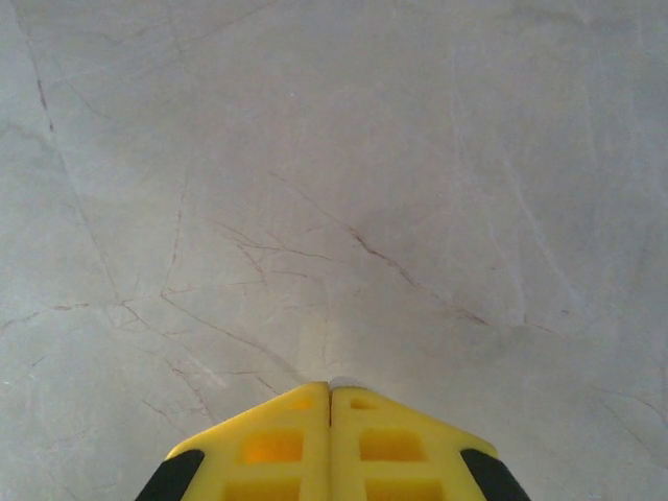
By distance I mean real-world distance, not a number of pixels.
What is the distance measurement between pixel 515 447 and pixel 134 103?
0.158 meters

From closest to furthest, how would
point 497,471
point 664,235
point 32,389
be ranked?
point 497,471
point 664,235
point 32,389

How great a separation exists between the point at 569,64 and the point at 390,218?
0.222ft

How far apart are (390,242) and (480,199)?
0.029 metres

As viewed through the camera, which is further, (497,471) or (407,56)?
(407,56)

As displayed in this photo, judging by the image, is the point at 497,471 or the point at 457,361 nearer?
the point at 497,471

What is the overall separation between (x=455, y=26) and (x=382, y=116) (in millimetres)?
34

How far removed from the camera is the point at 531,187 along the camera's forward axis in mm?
119

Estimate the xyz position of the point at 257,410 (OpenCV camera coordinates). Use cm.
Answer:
(-1.3, 3.0, 7.7)

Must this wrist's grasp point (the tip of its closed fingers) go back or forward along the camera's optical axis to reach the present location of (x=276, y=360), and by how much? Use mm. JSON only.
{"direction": "forward", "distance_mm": 34}

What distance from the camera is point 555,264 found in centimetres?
11.8

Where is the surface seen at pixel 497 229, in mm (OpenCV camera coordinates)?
(50, -7, 120)

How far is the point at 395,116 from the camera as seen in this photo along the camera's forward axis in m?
0.122

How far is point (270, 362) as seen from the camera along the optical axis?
0.127 m

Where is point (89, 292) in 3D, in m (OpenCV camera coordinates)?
(-0.078, 0.013, 0.133)

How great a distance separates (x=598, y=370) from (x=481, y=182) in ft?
0.210

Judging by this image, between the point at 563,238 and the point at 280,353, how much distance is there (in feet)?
0.297

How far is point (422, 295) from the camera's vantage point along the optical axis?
122mm

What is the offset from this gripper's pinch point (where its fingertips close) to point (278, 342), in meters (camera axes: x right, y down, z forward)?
(-0.016, -0.007, 0.034)

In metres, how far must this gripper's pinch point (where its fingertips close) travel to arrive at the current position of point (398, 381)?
0.037

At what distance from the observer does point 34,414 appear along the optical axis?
0.135 meters

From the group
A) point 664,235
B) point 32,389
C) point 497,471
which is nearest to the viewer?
point 497,471

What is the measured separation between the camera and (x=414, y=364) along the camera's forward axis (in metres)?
0.123

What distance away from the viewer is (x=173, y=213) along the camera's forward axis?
0.130 m

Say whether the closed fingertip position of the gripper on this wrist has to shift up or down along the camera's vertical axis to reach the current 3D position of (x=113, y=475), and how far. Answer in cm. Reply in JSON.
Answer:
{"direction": "down", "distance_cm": 3.8}

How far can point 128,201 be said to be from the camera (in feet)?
0.431
